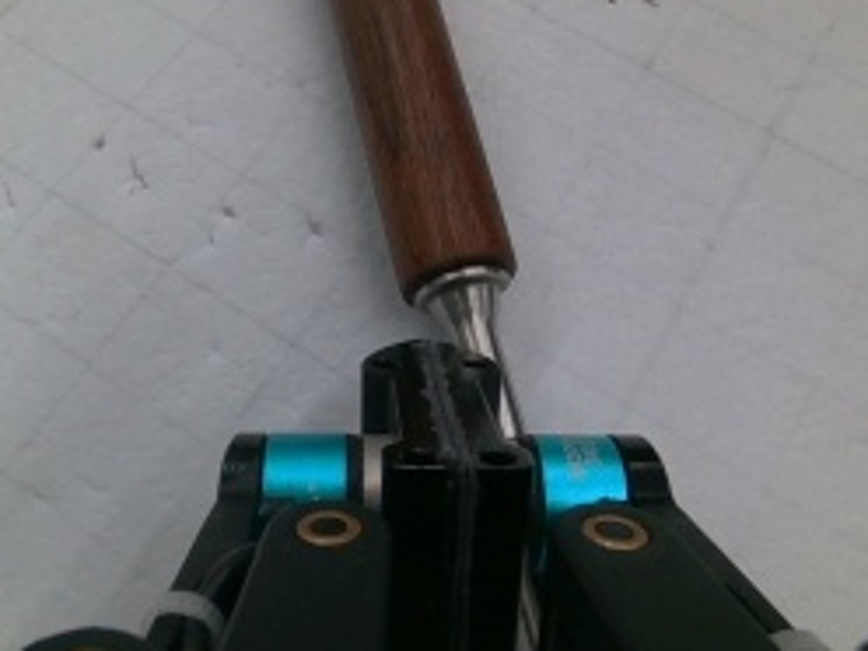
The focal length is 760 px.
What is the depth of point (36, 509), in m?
0.107
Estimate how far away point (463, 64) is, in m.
0.134
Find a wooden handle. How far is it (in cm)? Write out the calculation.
Location: (414, 117)
Opposite edges: (362, 128), (467, 101)
Apparent size = √((467 − 362)² + (128 − 101)²) = 108 px
True size ≈ 1.6 cm
Distance = focal length × true size / apparent size = 760 × 1.6 / 108 = 11.3 cm
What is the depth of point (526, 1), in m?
0.139
